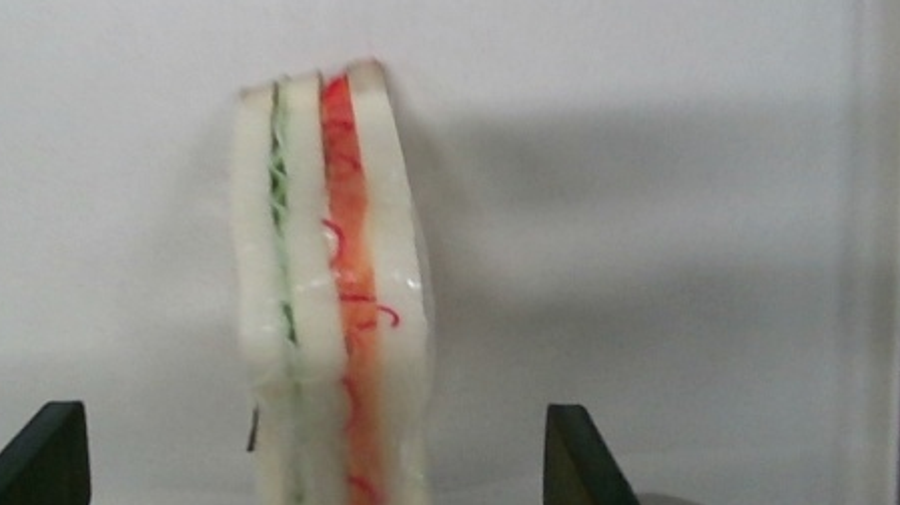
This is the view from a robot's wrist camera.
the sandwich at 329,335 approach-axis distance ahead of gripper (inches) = 1.2
